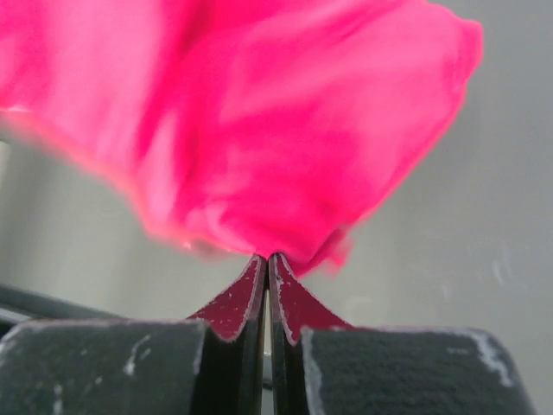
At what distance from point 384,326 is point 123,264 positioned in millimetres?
374

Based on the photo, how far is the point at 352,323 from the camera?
0.41m

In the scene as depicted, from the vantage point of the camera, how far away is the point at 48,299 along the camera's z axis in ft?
1.74

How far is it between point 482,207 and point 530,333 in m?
0.14

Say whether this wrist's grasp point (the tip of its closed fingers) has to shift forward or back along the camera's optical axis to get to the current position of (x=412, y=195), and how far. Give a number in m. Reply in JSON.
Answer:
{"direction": "forward", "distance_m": 0.259}

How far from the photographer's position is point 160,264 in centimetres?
48.6

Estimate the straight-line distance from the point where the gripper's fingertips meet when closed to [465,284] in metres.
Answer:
0.32

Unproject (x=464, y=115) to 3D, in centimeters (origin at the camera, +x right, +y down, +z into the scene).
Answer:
(22.7, -11.4, 40.4)

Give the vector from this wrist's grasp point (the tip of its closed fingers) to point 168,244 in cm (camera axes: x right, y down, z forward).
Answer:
(-15.1, 2.9, 33.8)

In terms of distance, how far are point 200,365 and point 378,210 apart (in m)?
0.41

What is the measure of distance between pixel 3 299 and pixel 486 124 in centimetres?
76.2

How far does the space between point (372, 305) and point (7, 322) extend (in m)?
0.57

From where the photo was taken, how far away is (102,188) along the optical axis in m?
0.54

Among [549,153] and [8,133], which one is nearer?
[549,153]

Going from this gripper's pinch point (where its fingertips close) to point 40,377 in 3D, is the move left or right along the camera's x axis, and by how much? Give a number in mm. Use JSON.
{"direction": "left", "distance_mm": 17}

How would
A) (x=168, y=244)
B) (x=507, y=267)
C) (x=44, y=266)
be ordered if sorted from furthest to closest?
1. (x=44, y=266)
2. (x=168, y=244)
3. (x=507, y=267)

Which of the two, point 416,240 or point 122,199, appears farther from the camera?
point 122,199

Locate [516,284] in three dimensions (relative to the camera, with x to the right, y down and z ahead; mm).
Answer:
(261, 81, 365)

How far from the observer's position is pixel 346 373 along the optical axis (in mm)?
31

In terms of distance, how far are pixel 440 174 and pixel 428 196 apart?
0.03m

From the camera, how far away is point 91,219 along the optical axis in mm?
532

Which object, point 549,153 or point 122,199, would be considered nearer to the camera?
point 549,153

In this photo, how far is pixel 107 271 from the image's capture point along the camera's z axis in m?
0.51

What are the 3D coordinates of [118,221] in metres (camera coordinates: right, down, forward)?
(-0.242, 0.017, 0.517)

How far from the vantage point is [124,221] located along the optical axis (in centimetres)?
51.4

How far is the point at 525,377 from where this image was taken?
35.0 centimetres

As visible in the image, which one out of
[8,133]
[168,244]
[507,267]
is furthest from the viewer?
[8,133]
